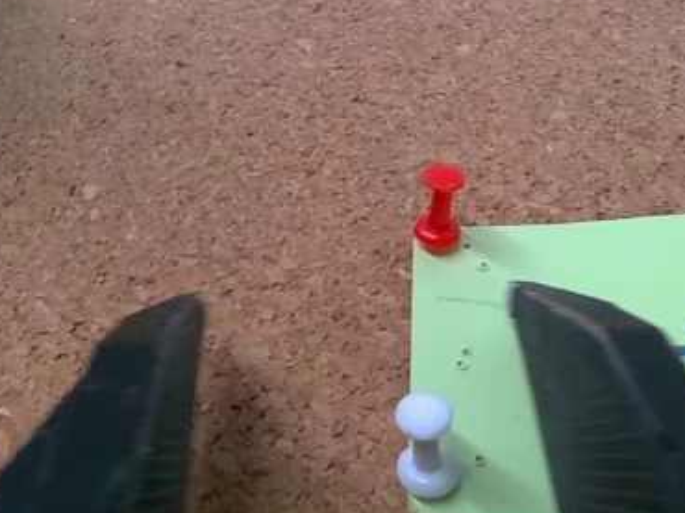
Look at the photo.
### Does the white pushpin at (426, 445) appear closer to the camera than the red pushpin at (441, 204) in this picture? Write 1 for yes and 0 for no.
1

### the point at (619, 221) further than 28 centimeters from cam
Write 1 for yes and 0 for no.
0

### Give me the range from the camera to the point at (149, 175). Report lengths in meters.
0.143

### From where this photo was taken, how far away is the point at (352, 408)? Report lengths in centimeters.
10.5

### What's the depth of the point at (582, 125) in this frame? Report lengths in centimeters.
14.0

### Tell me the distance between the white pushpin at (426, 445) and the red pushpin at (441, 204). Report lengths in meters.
0.041

